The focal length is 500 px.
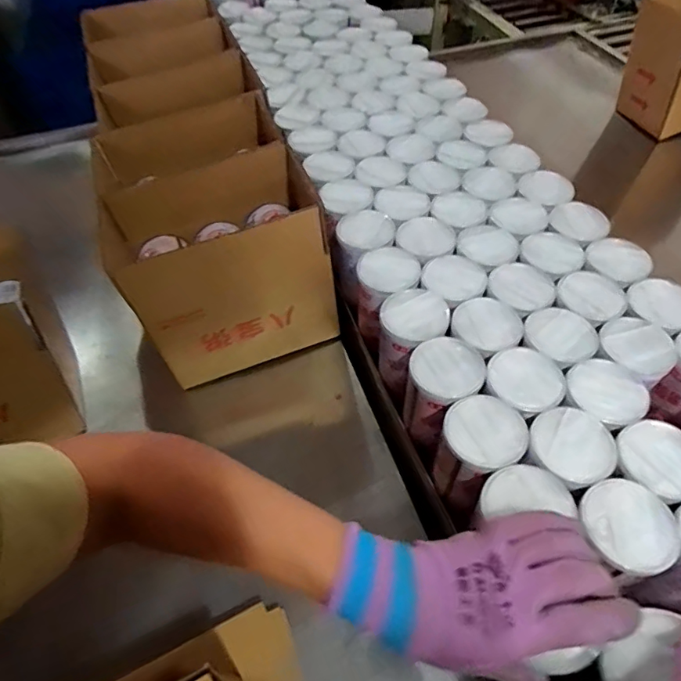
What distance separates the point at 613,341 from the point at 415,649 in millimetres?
316

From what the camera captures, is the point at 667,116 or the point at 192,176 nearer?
the point at 192,176

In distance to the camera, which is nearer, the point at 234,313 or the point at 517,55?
the point at 234,313

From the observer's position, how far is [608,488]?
1.198 ft

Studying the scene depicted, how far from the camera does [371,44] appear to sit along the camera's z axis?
81.9cm

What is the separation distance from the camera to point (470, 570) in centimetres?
30.0

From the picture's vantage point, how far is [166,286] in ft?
1.519

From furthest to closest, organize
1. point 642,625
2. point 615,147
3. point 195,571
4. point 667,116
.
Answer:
point 615,147 > point 667,116 > point 195,571 > point 642,625

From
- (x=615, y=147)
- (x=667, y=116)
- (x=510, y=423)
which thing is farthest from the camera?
(x=615, y=147)

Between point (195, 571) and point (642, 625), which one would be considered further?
point (195, 571)

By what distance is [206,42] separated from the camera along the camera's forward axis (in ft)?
2.335

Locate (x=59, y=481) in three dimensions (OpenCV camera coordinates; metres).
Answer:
(-0.144, 0.073, 0.258)

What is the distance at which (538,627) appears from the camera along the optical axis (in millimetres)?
278

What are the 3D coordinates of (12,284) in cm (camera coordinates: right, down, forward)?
(-33.1, -5.6, 50.7)

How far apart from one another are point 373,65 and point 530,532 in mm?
720

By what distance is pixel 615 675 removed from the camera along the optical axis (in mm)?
293

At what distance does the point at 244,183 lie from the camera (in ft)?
1.775

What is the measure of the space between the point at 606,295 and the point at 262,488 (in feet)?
1.227

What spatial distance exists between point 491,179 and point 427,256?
0.158 m

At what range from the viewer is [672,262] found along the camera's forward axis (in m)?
1.088

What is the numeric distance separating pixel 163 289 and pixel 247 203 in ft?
0.517

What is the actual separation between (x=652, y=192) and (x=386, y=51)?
0.587 meters

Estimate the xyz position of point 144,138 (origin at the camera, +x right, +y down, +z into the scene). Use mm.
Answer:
(-227, -234, 583)
